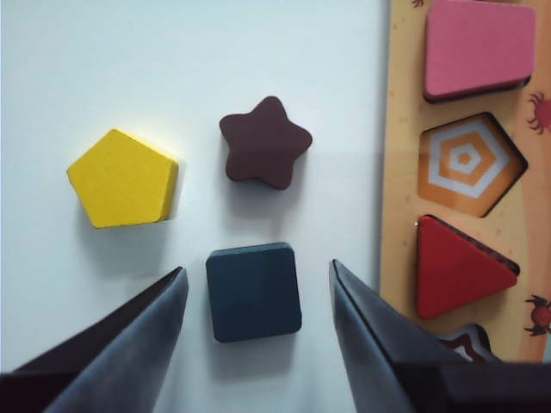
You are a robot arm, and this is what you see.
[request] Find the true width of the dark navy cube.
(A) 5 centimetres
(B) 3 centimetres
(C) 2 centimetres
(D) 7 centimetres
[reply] (B)
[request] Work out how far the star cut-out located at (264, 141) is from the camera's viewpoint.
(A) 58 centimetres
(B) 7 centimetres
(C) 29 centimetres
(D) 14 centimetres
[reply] (D)
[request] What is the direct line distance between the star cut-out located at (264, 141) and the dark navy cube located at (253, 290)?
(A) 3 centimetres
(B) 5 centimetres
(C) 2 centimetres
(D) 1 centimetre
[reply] (B)
